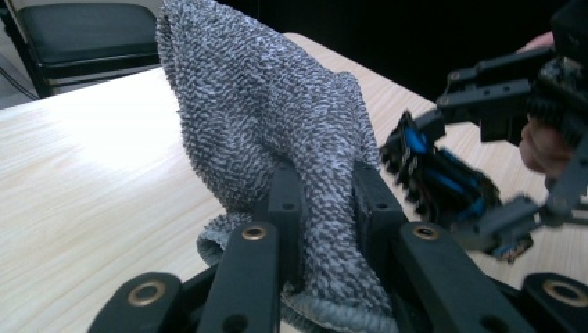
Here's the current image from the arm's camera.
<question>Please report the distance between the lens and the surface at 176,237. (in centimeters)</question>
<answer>24 cm</answer>
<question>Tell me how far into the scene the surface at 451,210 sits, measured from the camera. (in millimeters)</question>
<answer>154 mm</answer>
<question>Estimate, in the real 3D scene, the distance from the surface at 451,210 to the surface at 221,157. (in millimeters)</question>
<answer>120 mm</answer>
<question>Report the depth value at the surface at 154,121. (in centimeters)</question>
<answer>34 cm</answer>
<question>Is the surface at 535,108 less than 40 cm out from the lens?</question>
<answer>yes</answer>
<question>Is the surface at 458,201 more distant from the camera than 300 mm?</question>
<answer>no</answer>
